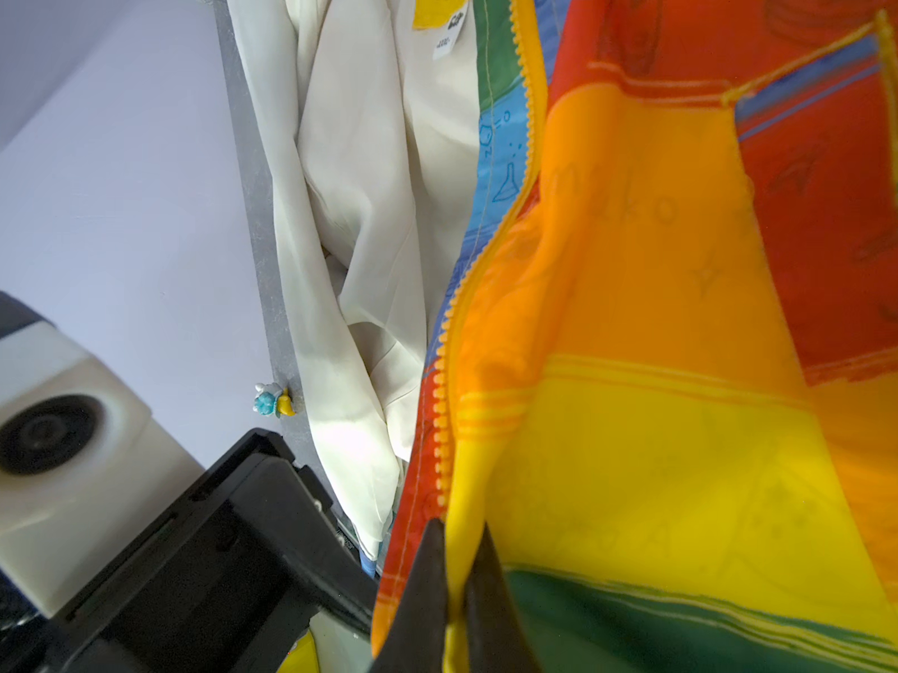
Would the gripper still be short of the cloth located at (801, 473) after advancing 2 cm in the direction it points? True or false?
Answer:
False
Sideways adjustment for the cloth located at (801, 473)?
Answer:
Something like 9.2 cm right.
